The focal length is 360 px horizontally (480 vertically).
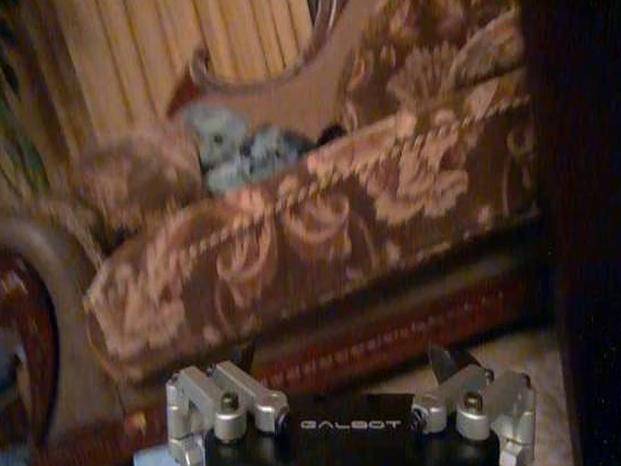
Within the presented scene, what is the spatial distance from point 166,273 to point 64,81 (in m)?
2.066

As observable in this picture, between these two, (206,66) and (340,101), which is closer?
(340,101)

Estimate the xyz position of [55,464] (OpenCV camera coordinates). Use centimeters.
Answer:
(-64.1, 43.6, 92.1)

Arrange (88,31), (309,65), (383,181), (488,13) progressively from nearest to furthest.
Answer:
(383,181)
(488,13)
(309,65)
(88,31)

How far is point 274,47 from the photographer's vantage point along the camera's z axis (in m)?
2.207

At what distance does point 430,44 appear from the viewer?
1.260 m

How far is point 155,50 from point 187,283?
1893 millimetres

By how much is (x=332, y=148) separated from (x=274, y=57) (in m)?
1.615

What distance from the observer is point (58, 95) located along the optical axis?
7.413 ft

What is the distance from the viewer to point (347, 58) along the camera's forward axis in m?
1.326

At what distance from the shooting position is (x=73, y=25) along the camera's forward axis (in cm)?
219.5

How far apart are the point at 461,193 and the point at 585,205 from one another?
0.992ft

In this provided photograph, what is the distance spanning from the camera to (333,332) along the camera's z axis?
0.846 metres

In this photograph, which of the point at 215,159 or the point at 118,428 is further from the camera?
the point at 215,159

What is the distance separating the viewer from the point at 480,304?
81.5cm

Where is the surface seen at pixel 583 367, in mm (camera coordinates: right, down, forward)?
(335, 123, 434)

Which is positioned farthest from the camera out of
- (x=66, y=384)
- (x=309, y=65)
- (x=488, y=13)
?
(x=309, y=65)

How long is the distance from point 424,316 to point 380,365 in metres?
0.133

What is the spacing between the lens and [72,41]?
2210 millimetres

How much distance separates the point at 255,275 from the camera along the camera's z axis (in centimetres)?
74.0

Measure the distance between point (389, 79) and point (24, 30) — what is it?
222.8 centimetres

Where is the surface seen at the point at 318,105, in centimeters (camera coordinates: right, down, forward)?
(3.6, -40.4, 153.5)

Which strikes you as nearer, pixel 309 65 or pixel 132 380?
pixel 132 380
